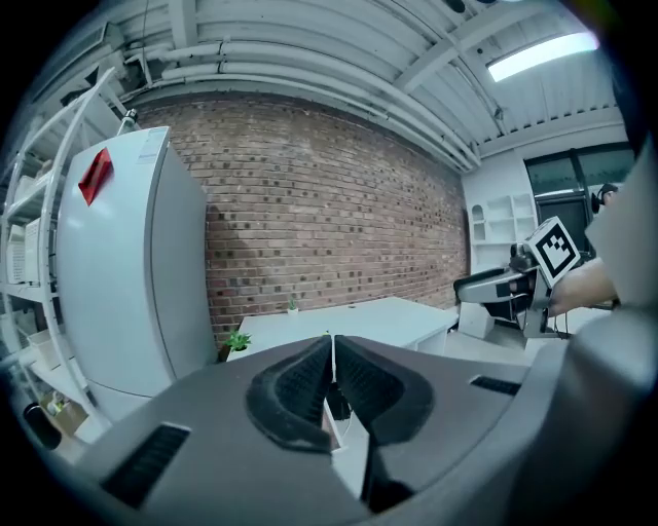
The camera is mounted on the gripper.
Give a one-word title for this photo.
Workshop
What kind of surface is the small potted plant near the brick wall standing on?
A white tabletop
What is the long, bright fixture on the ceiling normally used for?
It is used to light up the room.
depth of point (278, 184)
37.1 in
